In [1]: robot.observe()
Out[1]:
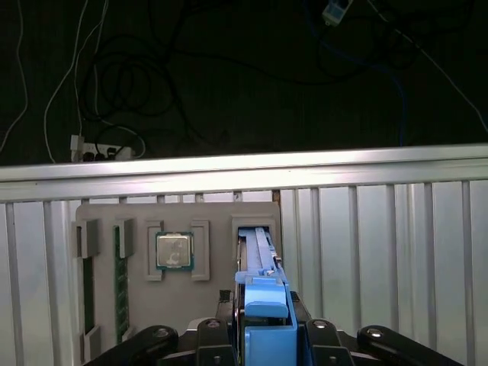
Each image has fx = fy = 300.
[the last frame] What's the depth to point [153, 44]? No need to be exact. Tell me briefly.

Roughly 114 cm.

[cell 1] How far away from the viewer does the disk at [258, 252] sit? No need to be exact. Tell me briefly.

Looks like 19 cm.

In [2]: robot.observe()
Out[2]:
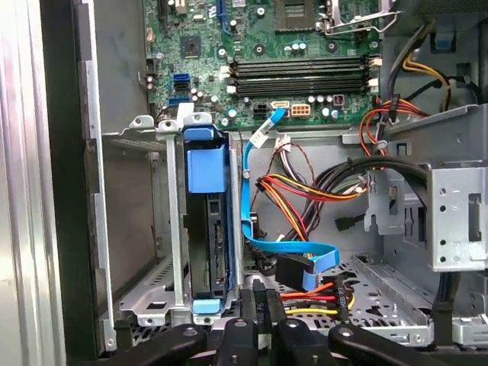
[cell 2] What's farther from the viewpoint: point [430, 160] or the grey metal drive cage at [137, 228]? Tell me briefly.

The grey metal drive cage at [137, 228], it's more distant.

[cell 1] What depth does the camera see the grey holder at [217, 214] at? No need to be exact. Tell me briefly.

31 cm, roughly.

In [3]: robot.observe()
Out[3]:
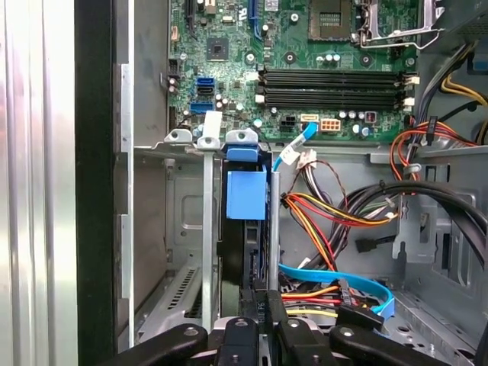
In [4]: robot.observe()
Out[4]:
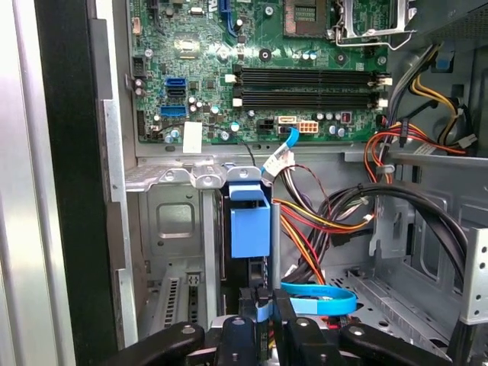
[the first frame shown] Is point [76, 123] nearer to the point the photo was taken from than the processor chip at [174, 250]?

nope

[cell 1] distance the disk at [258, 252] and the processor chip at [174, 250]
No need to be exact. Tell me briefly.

Straight line: 13 cm.

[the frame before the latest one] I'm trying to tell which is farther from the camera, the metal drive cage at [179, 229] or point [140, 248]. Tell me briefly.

The more distant is the metal drive cage at [179, 229].

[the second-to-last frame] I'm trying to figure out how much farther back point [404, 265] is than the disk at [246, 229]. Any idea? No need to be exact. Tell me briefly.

About 15 cm.

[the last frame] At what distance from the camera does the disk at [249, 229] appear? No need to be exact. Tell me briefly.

16 cm from the camera.

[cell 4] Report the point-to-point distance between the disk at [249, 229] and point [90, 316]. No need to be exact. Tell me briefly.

Estimated: 8 cm.

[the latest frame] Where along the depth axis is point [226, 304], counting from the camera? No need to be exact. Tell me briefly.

About 17 cm from the camera.

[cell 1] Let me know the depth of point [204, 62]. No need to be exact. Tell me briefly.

Approximately 114 cm.

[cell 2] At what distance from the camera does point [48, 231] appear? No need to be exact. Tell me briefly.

Depth: 35 cm.

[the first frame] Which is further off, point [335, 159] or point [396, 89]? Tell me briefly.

Point [396, 89] is further.

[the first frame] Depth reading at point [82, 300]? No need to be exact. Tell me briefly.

I'd say 29 cm.

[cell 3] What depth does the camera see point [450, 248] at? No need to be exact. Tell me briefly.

Approximately 31 cm.

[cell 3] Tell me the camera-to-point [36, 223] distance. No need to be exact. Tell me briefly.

33 cm, roughly.

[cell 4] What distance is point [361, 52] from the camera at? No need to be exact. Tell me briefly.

Looks like 29 cm.

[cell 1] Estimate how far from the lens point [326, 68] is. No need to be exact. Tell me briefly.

115 cm from the camera.

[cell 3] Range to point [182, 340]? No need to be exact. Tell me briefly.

Maybe 9 cm.

